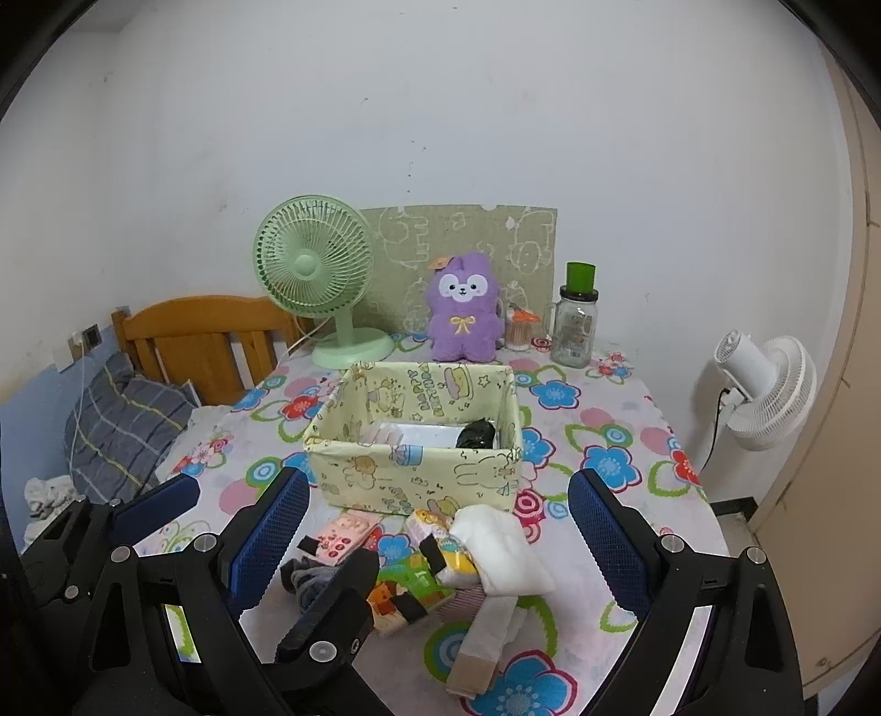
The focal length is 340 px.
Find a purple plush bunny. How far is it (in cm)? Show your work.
Position in the image: (466, 326)
Edges: (429, 309), (495, 306)
Span in pixels = sqrt((495 - 429)^2 + (309 - 306)^2) = 66 px
True span: about 12.6 cm
Depth = focal length * true span / span in pixels = 340 * 12.6 / 66 = 64.9 cm
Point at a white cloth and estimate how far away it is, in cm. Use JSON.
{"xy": [494, 538], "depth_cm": 24.2}
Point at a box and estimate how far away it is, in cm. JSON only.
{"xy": [378, 478], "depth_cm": 29.9}
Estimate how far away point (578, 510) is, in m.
0.105
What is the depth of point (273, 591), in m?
0.242
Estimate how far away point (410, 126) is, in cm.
55.8
